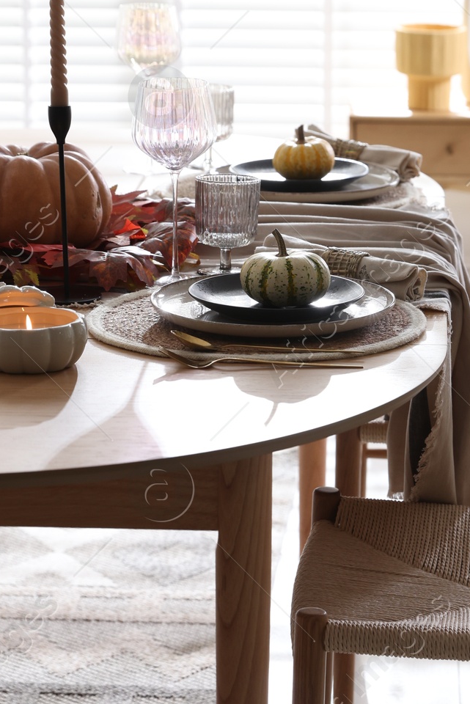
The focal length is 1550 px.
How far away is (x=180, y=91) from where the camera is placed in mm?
1741

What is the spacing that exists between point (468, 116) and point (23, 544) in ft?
4.83

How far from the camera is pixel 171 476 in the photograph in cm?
131

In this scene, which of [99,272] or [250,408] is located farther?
[99,272]

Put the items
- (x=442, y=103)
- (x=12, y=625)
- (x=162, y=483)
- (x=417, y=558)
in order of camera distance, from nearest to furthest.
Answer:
1. (x=162, y=483)
2. (x=417, y=558)
3. (x=12, y=625)
4. (x=442, y=103)

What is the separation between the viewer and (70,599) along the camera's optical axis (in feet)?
8.48

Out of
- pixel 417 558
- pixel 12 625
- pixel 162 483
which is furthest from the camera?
pixel 12 625

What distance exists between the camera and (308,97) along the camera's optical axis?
13.4ft

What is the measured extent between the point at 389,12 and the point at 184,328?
2657 millimetres

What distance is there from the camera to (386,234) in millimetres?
1924

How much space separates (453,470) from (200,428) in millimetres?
538

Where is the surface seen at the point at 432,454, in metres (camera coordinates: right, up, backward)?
(0.22, -0.11, -1.73)

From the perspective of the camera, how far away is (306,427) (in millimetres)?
1284

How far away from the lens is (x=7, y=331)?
4.78 feet

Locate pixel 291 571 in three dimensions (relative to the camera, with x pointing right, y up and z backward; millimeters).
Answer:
(97, -373, -2659)

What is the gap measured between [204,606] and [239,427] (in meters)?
1.30

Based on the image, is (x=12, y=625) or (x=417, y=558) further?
(x=12, y=625)

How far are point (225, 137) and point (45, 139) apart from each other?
0.43 meters

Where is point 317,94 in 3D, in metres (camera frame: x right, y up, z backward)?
(0.22, 0.68, -4.09)

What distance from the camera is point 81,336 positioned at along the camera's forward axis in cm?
147

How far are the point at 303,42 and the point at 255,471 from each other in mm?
2884

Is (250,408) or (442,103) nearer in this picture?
(250,408)

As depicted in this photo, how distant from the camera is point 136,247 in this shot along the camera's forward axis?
1850 millimetres
